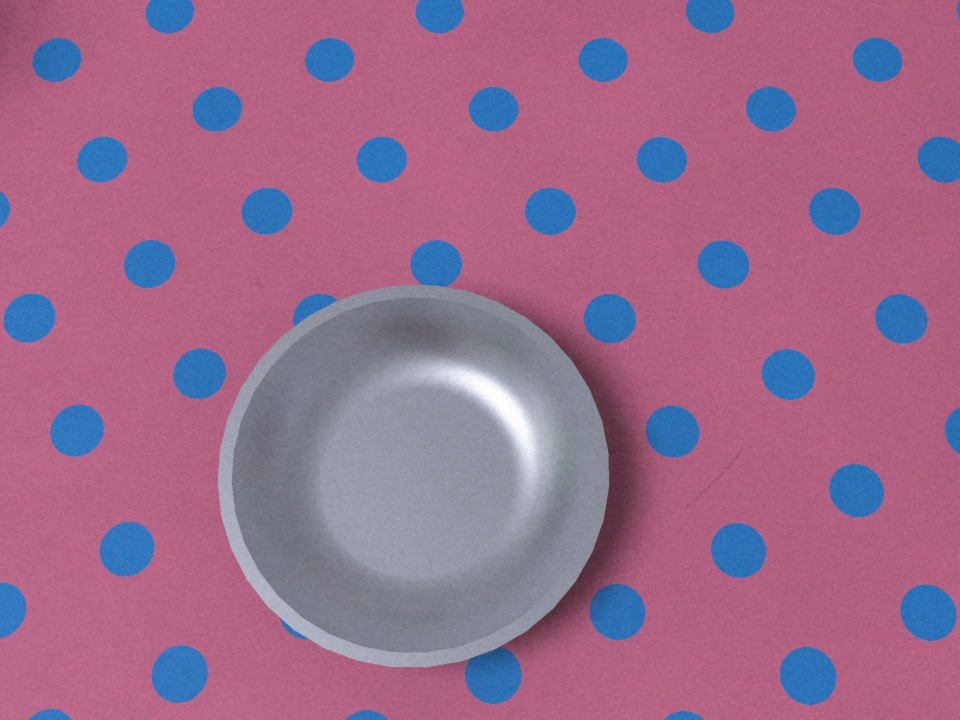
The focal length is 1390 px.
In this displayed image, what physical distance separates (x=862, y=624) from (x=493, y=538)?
8.3cm

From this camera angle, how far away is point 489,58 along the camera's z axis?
347 mm

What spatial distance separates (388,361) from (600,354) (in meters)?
0.049

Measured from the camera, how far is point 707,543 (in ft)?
1.019

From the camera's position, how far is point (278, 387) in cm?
30.9

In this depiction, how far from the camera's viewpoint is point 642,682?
0.989ft

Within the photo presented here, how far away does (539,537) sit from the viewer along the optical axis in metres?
0.304

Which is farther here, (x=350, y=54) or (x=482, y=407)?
(x=350, y=54)

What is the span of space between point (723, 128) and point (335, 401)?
11.6cm

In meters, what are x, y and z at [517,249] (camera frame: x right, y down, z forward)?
(0.009, -0.026, 0.332)

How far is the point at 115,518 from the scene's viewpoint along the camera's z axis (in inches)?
12.32

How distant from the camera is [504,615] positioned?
0.293 m

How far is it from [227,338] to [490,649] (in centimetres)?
9.7

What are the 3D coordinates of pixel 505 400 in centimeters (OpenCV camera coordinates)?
(0.6, 0.9, 31.6)

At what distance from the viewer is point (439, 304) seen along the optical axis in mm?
311

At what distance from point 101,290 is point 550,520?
0.120 meters

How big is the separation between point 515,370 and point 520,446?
17mm

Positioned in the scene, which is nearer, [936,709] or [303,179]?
[936,709]

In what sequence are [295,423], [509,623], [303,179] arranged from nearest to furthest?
[509,623]
[295,423]
[303,179]

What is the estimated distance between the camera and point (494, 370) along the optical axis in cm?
31.5

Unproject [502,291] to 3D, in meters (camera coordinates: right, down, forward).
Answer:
(0.005, -0.016, 0.329)

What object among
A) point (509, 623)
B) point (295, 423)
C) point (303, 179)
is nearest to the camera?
point (509, 623)
